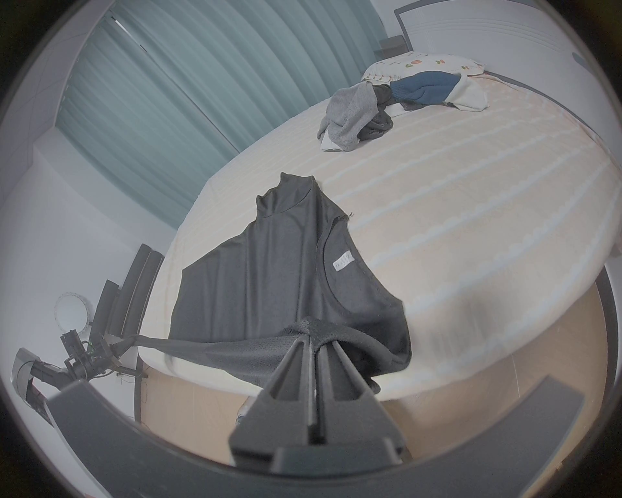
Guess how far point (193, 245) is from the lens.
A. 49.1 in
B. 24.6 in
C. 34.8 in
B. 24.6 in

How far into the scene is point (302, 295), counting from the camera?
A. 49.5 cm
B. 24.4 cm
B. 24.4 cm

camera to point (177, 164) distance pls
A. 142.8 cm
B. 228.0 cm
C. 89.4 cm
A. 142.8 cm

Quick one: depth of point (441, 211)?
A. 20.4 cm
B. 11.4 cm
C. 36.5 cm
A. 20.4 cm

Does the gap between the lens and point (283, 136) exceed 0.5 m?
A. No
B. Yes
B. Yes

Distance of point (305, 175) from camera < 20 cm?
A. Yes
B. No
B. No

